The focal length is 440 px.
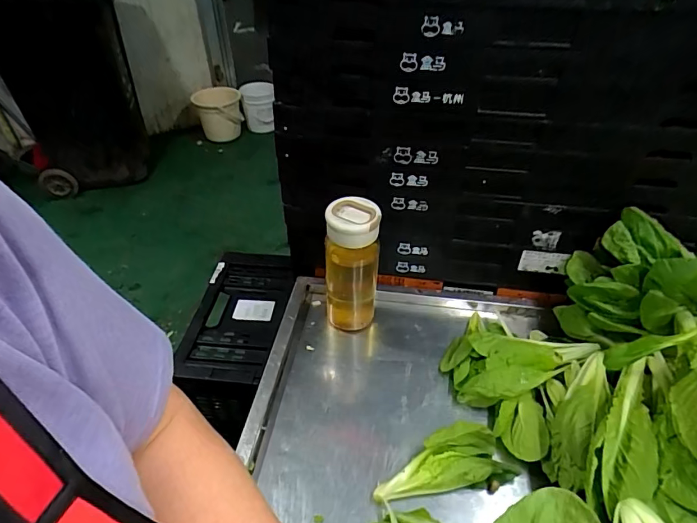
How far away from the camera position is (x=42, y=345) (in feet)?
0.67

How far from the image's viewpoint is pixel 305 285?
72.5 centimetres

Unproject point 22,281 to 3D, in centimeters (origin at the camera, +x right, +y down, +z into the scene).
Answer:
(-14.7, 0.9, 19.8)

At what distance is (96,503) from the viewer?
192 millimetres

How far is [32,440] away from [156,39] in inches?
110.73

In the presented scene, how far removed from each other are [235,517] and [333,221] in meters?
0.34

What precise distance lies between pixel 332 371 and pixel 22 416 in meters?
0.47

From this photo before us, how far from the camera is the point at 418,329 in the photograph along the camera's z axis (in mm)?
684

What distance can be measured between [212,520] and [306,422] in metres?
0.26

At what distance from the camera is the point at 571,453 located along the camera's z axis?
0.46m

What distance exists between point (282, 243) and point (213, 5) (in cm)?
136.7

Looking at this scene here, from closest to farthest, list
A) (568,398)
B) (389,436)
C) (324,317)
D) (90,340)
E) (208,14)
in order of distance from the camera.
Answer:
(90,340) → (568,398) → (389,436) → (324,317) → (208,14)

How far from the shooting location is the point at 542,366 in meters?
0.56

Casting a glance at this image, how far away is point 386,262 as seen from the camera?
698 mm

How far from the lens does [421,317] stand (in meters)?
0.73

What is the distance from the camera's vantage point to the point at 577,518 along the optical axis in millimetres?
286

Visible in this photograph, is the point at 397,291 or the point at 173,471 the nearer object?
the point at 173,471

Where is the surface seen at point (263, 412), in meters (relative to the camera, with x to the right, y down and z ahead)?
(-0.106, 0.188, 0.548)

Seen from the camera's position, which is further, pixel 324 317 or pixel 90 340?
pixel 324 317

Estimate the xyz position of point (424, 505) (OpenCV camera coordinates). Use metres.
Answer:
(0.086, 0.275, 0.496)

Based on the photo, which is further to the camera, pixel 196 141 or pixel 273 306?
pixel 196 141

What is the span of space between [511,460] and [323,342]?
291 millimetres

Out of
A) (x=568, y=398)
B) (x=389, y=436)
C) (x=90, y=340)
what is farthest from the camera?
(x=389, y=436)
